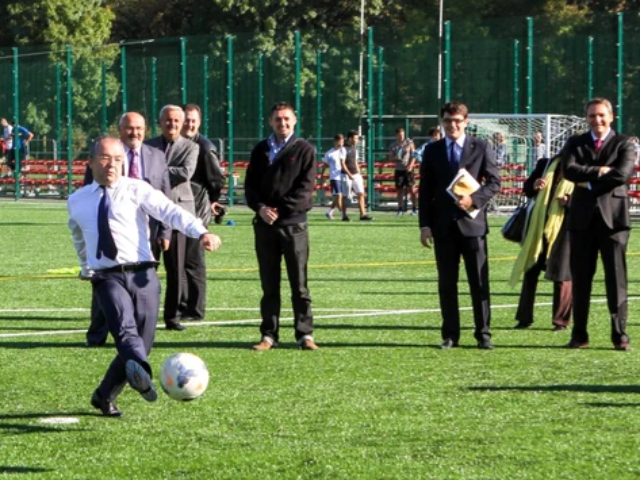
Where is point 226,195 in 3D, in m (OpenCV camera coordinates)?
(-2.70, -1.29, 42.87)

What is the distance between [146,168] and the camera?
12085 mm

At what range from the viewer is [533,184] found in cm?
1322

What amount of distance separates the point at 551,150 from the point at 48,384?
28.2 metres

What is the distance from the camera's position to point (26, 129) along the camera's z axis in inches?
1964

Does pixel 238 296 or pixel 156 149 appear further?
pixel 238 296

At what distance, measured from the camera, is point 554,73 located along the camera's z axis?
40173mm

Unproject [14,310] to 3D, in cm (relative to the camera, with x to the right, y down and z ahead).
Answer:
(-302, 69, 1457)

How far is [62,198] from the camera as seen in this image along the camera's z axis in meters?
48.4

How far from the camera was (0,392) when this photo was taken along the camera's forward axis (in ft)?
31.3

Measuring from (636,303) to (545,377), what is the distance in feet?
17.7

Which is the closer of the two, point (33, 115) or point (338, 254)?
point (338, 254)

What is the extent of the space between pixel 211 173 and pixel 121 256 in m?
5.31

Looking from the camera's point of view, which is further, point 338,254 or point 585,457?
point 338,254

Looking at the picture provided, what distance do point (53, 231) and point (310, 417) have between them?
816 inches

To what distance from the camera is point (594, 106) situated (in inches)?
471

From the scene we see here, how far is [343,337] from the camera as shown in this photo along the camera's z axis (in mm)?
12606

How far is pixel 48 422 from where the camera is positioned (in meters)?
8.46

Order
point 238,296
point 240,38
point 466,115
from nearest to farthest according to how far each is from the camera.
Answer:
1. point 466,115
2. point 238,296
3. point 240,38

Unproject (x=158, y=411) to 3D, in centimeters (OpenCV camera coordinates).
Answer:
(-96, 103, 884)

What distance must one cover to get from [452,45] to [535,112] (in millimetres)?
3234

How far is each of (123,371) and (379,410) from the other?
5.12ft

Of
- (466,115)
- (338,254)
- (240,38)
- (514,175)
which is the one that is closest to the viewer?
(466,115)
